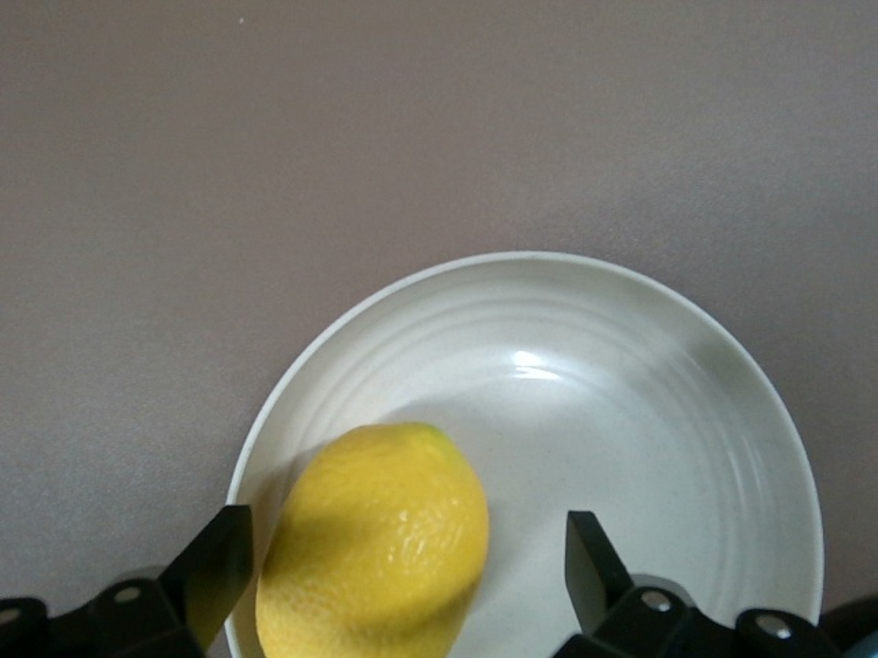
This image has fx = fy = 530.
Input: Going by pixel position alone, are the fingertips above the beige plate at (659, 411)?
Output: no
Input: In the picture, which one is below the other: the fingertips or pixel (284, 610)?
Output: pixel (284, 610)
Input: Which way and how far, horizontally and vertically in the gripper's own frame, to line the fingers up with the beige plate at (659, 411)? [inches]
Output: right by 3.5, up by 1.3
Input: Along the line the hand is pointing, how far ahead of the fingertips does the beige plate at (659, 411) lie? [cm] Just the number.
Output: 3.0
